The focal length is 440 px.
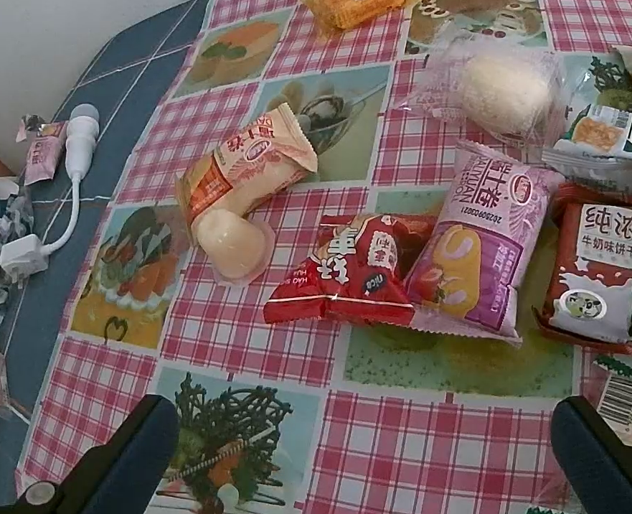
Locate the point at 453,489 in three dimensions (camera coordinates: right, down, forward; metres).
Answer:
(0.059, 0.104, 0.170)

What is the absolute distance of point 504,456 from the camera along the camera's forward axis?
0.168m

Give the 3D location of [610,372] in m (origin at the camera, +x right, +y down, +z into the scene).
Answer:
(0.128, 0.051, 0.157)

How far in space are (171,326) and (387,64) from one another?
25.0cm

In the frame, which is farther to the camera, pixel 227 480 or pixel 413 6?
pixel 413 6

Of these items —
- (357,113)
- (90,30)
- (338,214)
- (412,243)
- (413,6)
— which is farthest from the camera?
(90,30)

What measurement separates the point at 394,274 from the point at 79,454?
253 mm

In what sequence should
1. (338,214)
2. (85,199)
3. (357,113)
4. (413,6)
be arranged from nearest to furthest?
(338,214) → (357,113) → (413,6) → (85,199)

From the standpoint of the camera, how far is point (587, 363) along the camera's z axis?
172mm

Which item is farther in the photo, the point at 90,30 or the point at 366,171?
the point at 90,30

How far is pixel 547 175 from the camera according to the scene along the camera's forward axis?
0.194 m

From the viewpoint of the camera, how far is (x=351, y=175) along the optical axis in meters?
0.279

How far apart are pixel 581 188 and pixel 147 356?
0.278 m

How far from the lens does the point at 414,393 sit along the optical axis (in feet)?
0.654

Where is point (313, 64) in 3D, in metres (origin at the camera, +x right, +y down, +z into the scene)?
(-0.005, -0.166, 0.356)

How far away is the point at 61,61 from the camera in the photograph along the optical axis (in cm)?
76.5

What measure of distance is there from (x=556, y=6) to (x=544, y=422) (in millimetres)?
325

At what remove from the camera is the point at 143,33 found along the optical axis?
59.5 centimetres

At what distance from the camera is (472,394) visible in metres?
0.188

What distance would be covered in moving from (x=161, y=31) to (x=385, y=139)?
18.35 inches

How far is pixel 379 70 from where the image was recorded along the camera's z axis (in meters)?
0.320

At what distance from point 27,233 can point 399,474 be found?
1.447ft

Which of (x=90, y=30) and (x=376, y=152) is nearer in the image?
(x=376, y=152)
